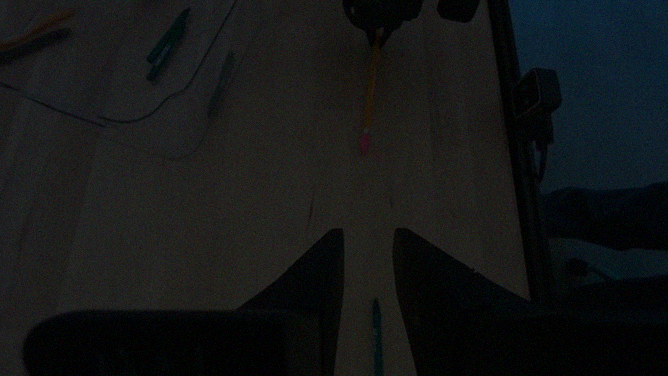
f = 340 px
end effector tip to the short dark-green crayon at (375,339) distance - 25.4cm.
